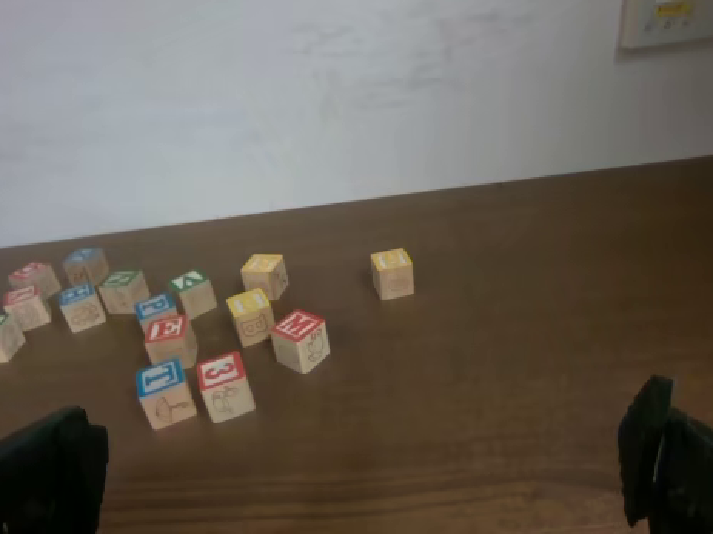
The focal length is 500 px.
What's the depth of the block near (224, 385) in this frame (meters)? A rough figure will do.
That's 0.32 meters.
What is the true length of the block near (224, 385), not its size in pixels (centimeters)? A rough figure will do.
Best guess, 4 centimeters.
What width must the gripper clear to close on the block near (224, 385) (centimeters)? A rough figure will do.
About 3 centimeters.
